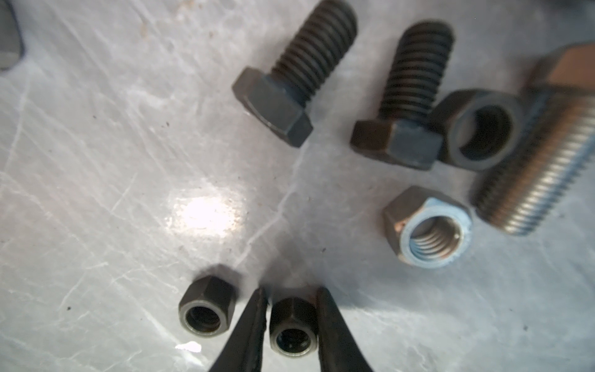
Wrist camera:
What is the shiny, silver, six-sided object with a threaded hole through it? It is a hex nut.
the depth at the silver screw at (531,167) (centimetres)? 6.0
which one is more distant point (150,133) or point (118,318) point (118,318)
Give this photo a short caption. Gripper among scattered nuts and bolts
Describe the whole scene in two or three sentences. Several hex bolts and nuts, some dark and some silver, are scattered on a scratched grey surface. At the bottom, two dark gripper fingers are positioned on either side of a small dark nut. A bright patch of light reflects off the surface.
